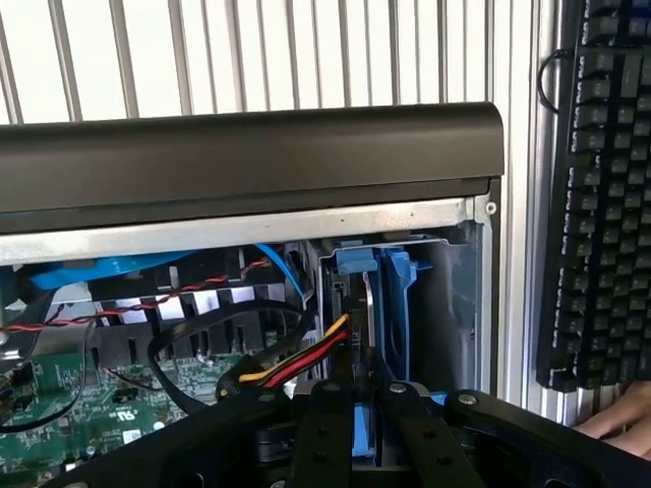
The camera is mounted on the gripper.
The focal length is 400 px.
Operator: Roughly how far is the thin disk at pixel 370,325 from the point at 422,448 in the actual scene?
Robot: Roughly 0.109 meters.
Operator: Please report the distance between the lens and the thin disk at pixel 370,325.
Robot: Roughly 0.185 meters.
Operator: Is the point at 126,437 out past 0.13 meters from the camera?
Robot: Yes.
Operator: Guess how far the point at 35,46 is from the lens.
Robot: Roughly 0.281 meters.
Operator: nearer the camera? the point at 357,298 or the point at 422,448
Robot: The point at 422,448.
